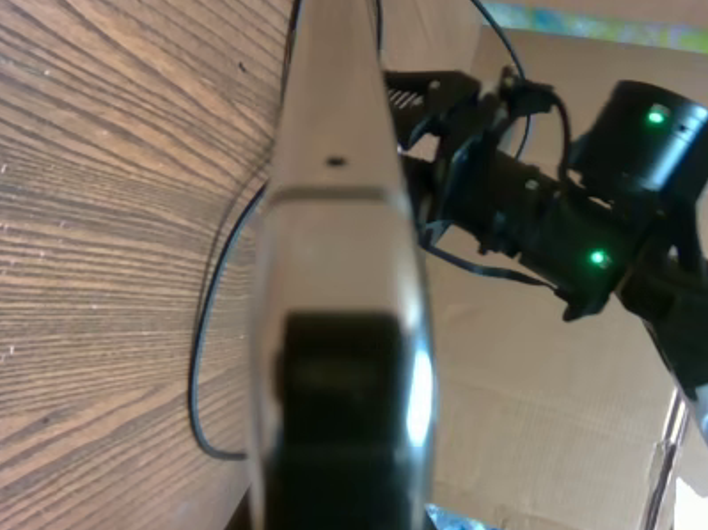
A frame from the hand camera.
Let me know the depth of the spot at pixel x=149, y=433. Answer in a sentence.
Measured from the camera, the spot at pixel x=149, y=433 is 32.1 cm away.

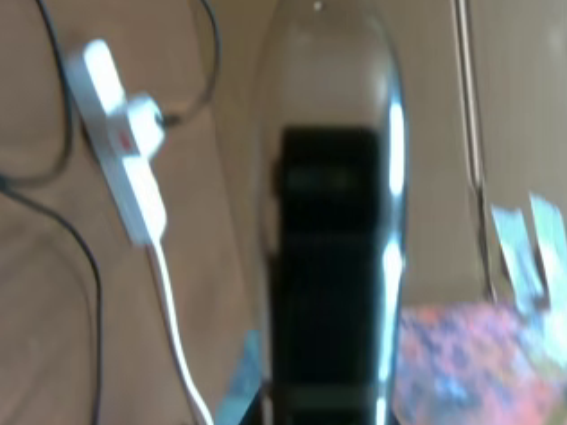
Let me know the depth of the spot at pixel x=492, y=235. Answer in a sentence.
Measured from the camera, the spot at pixel x=492, y=235 is 102.4 cm away.

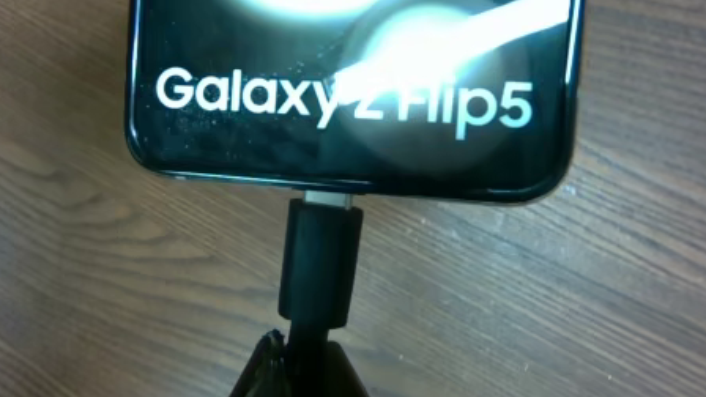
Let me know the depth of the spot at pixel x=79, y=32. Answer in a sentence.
Measured from the camera, the spot at pixel x=79, y=32 is 36.2 cm away.

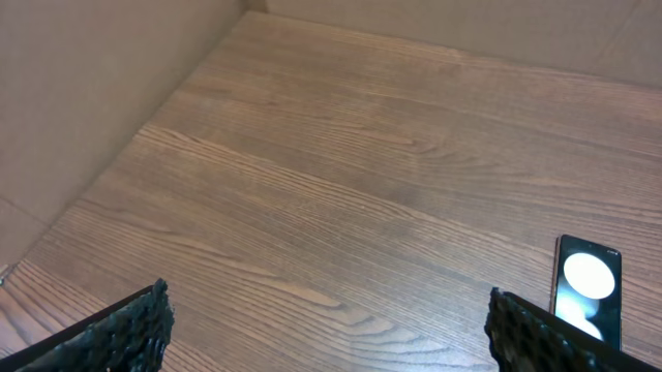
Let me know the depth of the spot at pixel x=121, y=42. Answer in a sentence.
Measured from the camera, the spot at pixel x=121, y=42 is 55.0 cm away.

